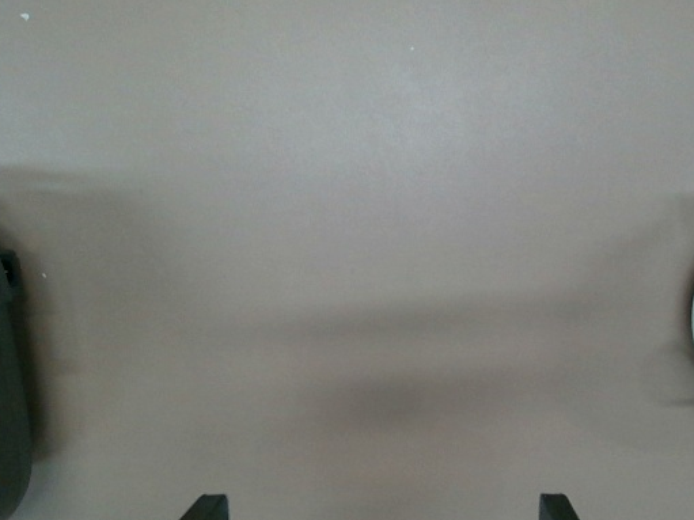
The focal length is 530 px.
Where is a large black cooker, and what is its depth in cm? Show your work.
Position in the image: (0, 384)
Opposite edges: (5, 253), (5, 519)
Apparent size = 519 − 253 = 266 px
Actual size ≈ 26.1 cm
Depth = focal length × actual size / apparent size = 530 × 26.1 / 266 = 52.0 cm
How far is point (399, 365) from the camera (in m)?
0.545
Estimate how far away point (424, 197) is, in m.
0.513
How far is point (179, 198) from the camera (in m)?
0.513
